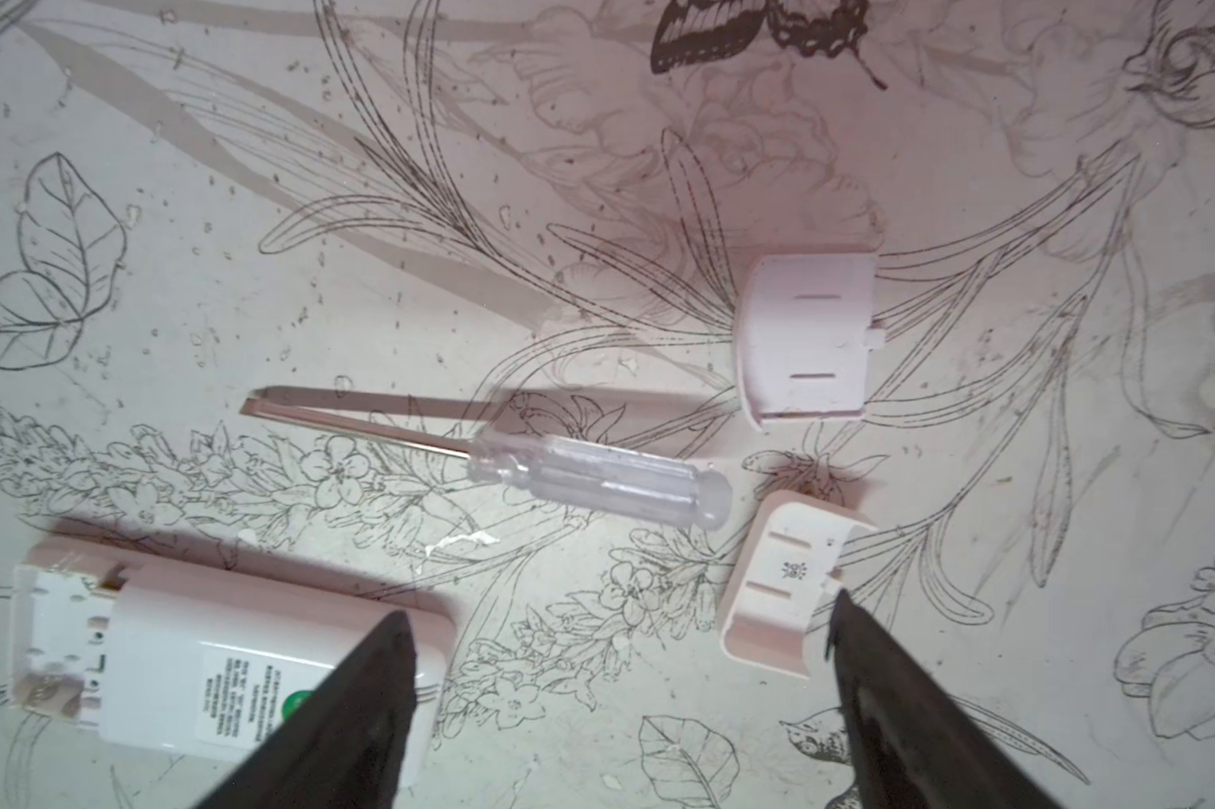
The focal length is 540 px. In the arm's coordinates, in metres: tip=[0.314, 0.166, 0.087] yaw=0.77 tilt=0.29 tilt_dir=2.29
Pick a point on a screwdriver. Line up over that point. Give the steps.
Screwdriver: at (534, 458)
Going straight down, the gripper lands at: (613, 457)
Error right in the image ≈ -0.025 m
Error up in the image ≈ 0.000 m
Image right, in the arm's axes = (cos(yaw), sin(yaw)) = (cos(0.77), sin(0.77)) = (0.718, 0.696)
Image up, in the arm's axes = (-sin(yaw), cos(yaw)) = (-0.696, 0.718)
Move = error right × image right + error up × image up = -0.025 × (0.718, 0.696) + 0.000 × (-0.696, 0.718) = (-0.018, -0.017) m
Target = tip + move = (0.314, 0.166) + (-0.018, -0.017) = (0.296, 0.149) m
Distance to move = √((-0.018)² + (-0.017)²) = 0.025 m
Already lined up (within 0.02 m)? 0.025 ≥ 0.02, so no
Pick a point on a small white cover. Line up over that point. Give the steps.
Small white cover: at (774, 589)
Going straight down, the gripper lands at: (613, 457)
Error right in the image ≈ 0.054 m
Error up in the image ≈ -0.046 m
Image right, in the arm's axes = (cos(yaw), sin(yaw)) = (cos(0.77), sin(0.77)) = (0.718, 0.696)
Image up, in the arm's axes = (-sin(yaw), cos(yaw)) = (-0.696, 0.718)
Move = error right × image right + error up × image up = 0.054 × (0.718, 0.696) + (-0.046) × (-0.696, 0.718) = (0.071, 0.005) m
Target = tip + move = (0.314, 0.166) + (0.071, 0.005) = (0.385, 0.171) m
Distance to move = √(0.071² + 0.005²) = 0.071 m
Already lined up (within 0.02 m)? 0.071 ≥ 0.02, so no
